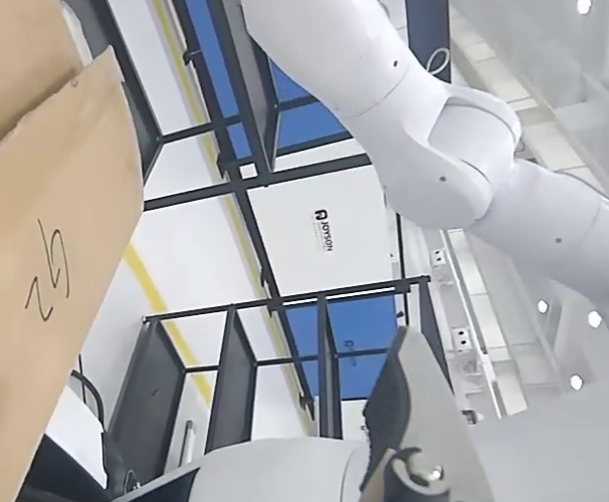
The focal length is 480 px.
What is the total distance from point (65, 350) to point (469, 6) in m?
6.611

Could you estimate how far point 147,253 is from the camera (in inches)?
83.56

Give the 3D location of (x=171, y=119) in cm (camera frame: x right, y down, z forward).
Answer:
(-76.5, -78.0, 283.8)

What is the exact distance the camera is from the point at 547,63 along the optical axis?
19.034 ft

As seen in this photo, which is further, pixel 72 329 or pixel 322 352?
pixel 322 352

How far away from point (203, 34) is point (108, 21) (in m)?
1.866

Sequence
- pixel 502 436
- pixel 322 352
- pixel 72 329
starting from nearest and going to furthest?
pixel 72 329 < pixel 502 436 < pixel 322 352

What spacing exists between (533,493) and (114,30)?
4.283ft

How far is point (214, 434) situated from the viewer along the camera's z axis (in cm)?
146.4

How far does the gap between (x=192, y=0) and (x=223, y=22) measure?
2.231 meters

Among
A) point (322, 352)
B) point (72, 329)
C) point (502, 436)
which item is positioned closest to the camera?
point (72, 329)

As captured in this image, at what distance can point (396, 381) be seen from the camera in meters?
0.117

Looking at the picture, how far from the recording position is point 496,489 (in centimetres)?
43.5

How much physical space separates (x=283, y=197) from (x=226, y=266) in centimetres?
71.9

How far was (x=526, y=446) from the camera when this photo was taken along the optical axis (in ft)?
1.481

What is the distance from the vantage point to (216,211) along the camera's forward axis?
124.00 inches

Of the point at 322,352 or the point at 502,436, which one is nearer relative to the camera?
the point at 502,436

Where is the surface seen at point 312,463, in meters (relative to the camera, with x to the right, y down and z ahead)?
(0.013, 0.234, 0.533)

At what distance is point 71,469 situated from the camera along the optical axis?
77.7cm

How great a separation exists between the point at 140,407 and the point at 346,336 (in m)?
1.830

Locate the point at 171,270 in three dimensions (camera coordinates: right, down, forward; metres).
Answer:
(-0.639, 0.087, 2.327)

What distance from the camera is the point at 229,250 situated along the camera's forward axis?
323.0 centimetres
